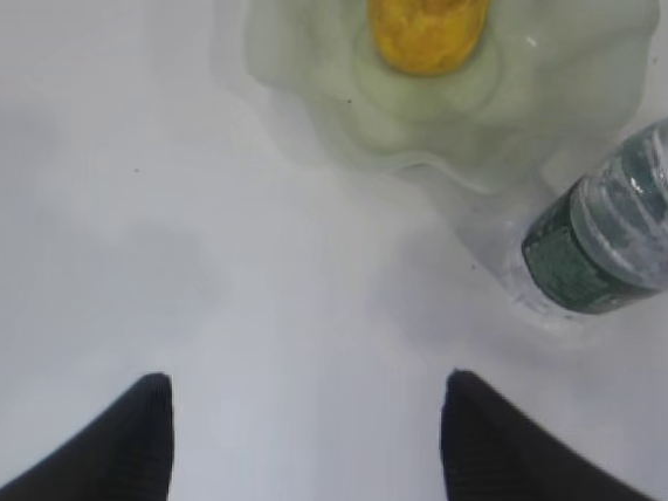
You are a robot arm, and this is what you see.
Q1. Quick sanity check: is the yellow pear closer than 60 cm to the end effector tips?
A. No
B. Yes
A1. B

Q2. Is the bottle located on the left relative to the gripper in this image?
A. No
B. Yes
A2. A

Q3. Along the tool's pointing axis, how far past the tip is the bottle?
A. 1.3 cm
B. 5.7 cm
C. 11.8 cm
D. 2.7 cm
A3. C

